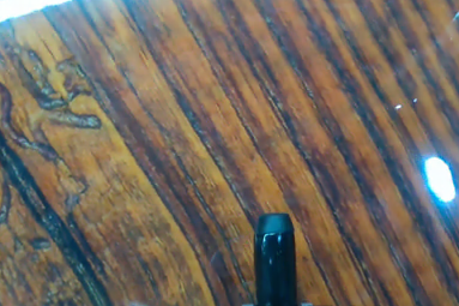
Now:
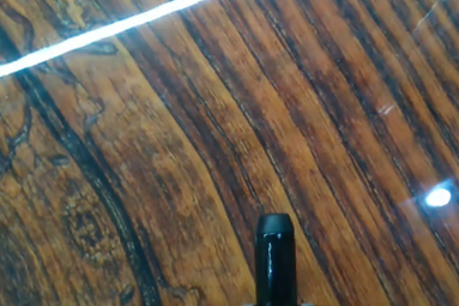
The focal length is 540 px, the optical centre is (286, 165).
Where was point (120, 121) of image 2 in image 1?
[104, 202]
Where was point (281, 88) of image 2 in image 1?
[275, 167]
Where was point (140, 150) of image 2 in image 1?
[125, 234]
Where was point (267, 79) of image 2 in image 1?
[261, 158]
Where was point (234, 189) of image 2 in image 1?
[223, 276]
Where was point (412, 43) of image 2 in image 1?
[417, 121]
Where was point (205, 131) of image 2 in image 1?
[194, 213]
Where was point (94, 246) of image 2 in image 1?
out of view
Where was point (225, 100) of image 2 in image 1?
[216, 179]
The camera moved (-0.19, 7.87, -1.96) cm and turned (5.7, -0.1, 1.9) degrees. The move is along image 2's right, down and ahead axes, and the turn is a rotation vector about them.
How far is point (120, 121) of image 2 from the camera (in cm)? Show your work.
Same point in image 1: (104, 202)
Lens distortion: small
Without the rotation = (104, 202) rotated by (-5.7, 0.1, -1.9) degrees = (105, 263)
Disparity in y = 263 - 121 = 142 px
Pixels from centre = 263 - 165 = 98 px
Depth = (focal length * move down - pixels from centre * move ahead) / disparity = (540 * 7.87 - 98 * (-1.96)) / 142 = (4249.8 - (-192.08)) / 142 = 4441.88 / 142 = 31.3 cm
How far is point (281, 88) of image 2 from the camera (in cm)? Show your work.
Same point in image 1: (275, 167)
Lens distortion: small
Without the rotation = (275, 167) rotated by (-5.7, 0.1, -1.9) degrees = (277, 221)
Disparity in y = 221 - 88 = 133 px
Pixels from centre = 221 - 165 = 56 px
Depth = (focal length * move down - pixels from centre * move ahead) / disparity = (540 * 7.87 - 56 * (-1.96)) / 133 = (4249.8 - (-109.76)) / 133 = 4359.56 / 133 = 32.8 cm
